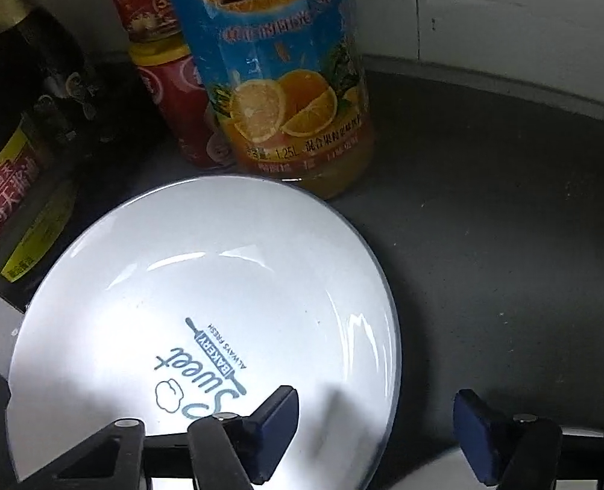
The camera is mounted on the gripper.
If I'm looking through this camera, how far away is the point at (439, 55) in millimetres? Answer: 238 mm.
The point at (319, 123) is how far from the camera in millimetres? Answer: I'd say 210 mm.
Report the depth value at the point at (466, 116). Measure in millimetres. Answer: Around 245 mm.
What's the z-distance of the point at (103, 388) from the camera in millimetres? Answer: I'd estimate 221 mm.
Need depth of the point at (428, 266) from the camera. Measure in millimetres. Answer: That's 220 mm.
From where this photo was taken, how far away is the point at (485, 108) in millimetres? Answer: Roughly 235 mm from the viewpoint.
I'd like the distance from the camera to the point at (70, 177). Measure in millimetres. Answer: 259 mm, roughly.
